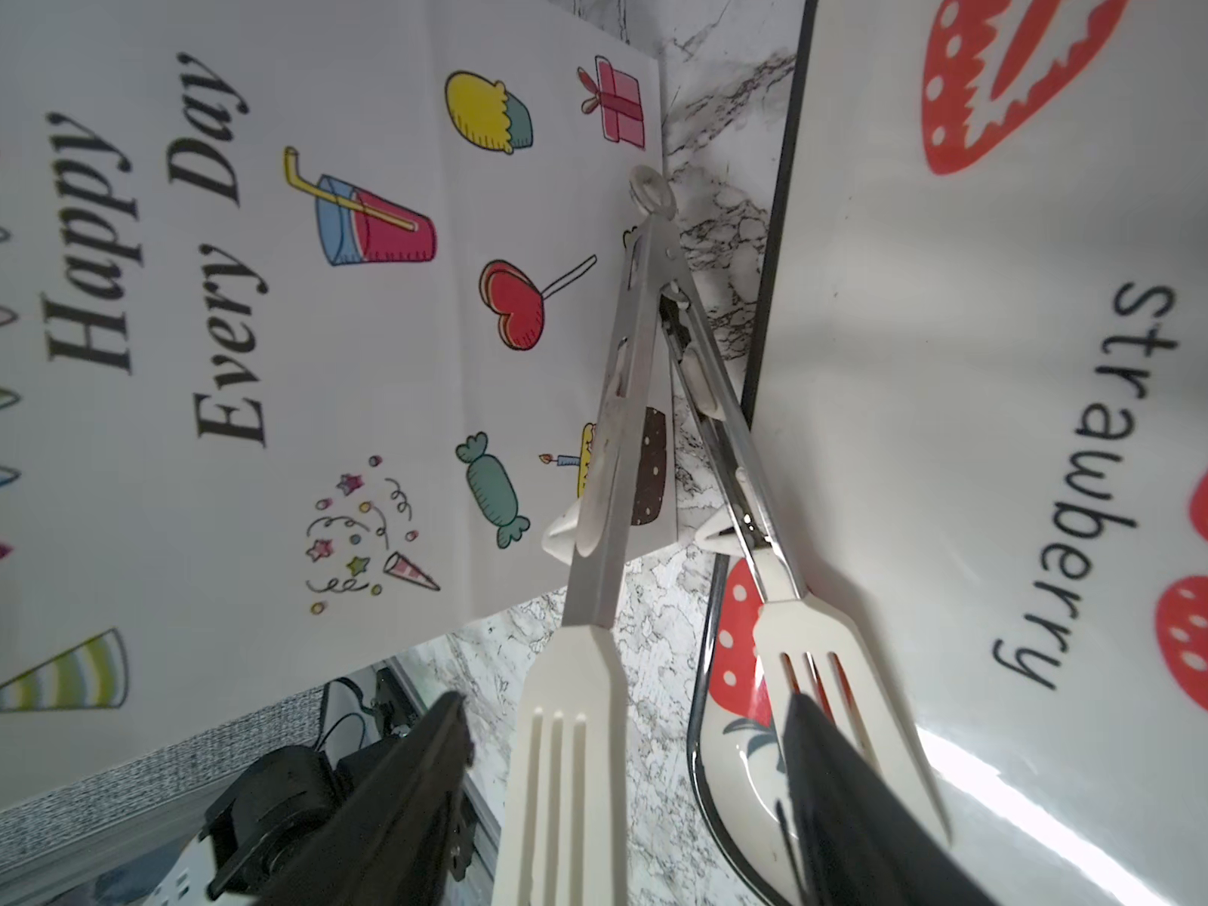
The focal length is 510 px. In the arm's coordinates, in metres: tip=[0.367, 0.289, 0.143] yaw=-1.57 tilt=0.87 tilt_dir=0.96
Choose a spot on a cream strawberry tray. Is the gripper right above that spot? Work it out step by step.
Cream strawberry tray: pixel (1060, 382)
Where the gripper would land: (860, 577)
Error right in the picture: about 0.056 m
Error up in the picture: about 0.063 m
Picture right, in the arm's axes = (cos(yaw), sin(yaw)) = (cos(-1.57), sin(-1.57)) = (0.001, -1.000)
Picture up, in the arm's axes = (-sin(yaw), cos(yaw)) = (1.000, 0.001)
Move = error right * picture right + error up * picture up = 0.056 * (0.001, -1.000) + 0.063 * (1.000, 0.001) = (0.063, -0.056) m
New position = tip + move = (0.367, 0.289) + (0.063, -0.056) = (0.430, 0.233) m
Length of the move = sqrt(0.063^2 + (-0.056)^2) = 0.084 m
Lined up (within 0.02 m)? 0.084 >= 0.02, so no
